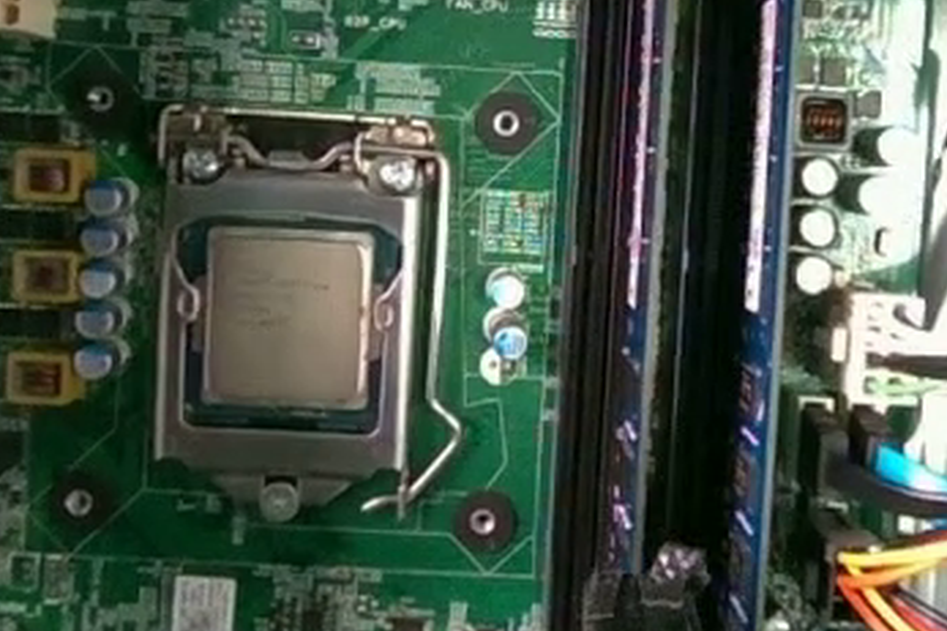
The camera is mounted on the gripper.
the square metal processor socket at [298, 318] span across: 0.030 meters
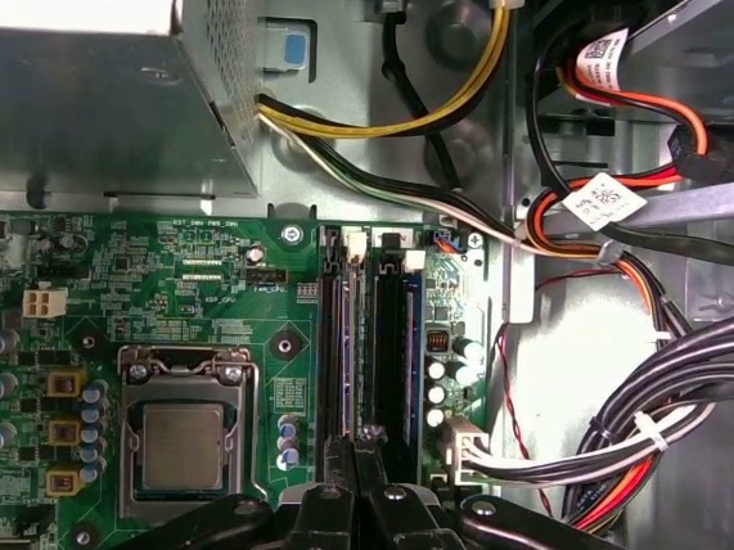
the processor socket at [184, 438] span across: 0.031 meters
